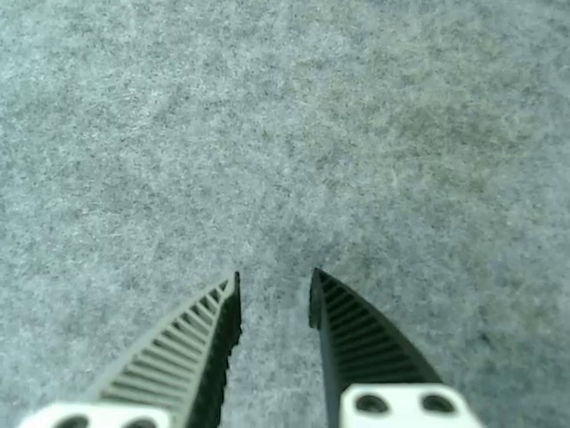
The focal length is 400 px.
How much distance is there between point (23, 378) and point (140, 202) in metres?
0.082

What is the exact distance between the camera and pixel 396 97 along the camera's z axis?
0.564 ft

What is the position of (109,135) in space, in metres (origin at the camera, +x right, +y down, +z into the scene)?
(-0.074, -0.033, 0.172)

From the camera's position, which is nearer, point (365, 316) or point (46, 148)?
point (365, 316)

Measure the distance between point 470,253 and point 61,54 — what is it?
19.3cm

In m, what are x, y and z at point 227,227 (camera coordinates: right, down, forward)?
(-0.023, 0.006, 0.166)

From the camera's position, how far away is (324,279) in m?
0.133

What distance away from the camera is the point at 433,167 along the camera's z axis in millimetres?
167

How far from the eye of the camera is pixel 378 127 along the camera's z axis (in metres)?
0.170

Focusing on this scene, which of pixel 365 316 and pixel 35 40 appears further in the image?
pixel 35 40

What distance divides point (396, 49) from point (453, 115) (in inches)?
1.48

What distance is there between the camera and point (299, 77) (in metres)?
0.174

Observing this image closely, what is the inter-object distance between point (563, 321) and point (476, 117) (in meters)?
0.088

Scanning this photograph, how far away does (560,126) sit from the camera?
0.169 meters

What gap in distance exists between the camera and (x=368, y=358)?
0.094m

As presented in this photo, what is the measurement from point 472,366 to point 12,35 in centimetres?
23.9

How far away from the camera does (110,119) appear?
172 mm

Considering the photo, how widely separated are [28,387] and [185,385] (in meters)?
0.116

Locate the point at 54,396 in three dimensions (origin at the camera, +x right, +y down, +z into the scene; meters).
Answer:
(-0.089, 0.071, 0.157)

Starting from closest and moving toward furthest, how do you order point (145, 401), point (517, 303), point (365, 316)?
1. point (145, 401)
2. point (365, 316)
3. point (517, 303)

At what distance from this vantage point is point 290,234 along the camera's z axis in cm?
16.4

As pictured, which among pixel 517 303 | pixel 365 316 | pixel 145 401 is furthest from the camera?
pixel 517 303
